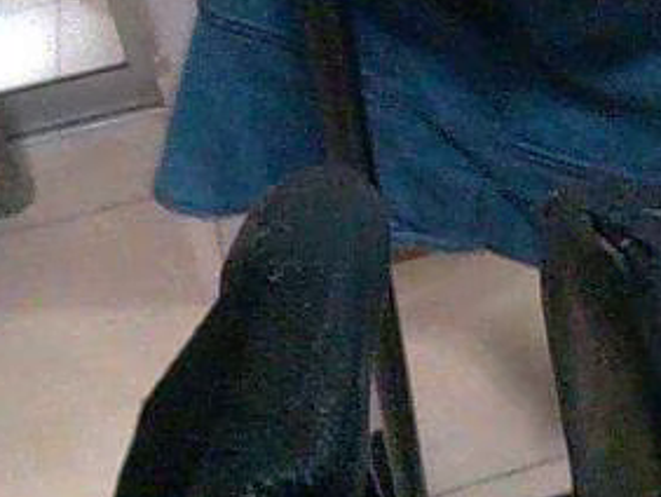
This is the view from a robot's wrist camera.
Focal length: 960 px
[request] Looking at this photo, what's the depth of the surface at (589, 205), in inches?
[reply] 3.3 in, roughly.
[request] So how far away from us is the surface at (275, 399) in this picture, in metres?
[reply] Roughly 0.066 m from the viewpoint.
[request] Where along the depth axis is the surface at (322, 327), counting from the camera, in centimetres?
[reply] Somewhere near 7.2 cm.
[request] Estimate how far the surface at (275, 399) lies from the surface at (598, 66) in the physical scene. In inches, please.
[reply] About 14.8 in.
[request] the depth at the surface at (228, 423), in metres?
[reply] That's 0.066 m.
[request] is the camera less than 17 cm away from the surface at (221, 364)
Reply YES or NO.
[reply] YES.
